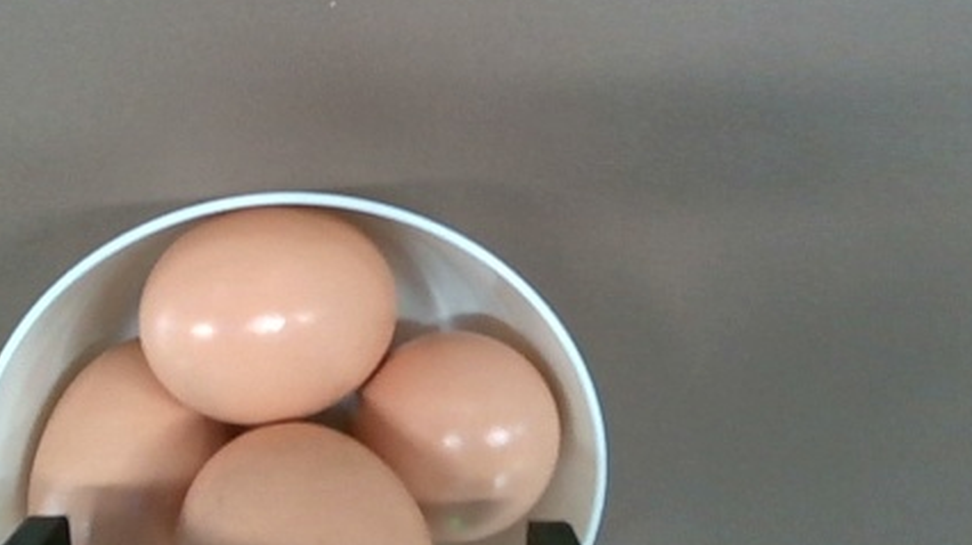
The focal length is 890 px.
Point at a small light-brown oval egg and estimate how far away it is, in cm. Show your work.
Pixel: (457, 411)
Edge pixels: (403, 348), (528, 508)
Span in pixels = sqrt((528 - 403)^2 + (508 - 348)^2) = 203 px
Actual span ≈ 4.0 cm
Distance = focal length * actual span / span in pixels = 890 * 4.0 / 203 = 17.5 cm
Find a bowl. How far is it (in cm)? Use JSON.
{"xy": [457, 286], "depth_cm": 19.1}
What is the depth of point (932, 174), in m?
0.208
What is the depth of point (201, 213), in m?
0.172
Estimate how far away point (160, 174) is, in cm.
19.4
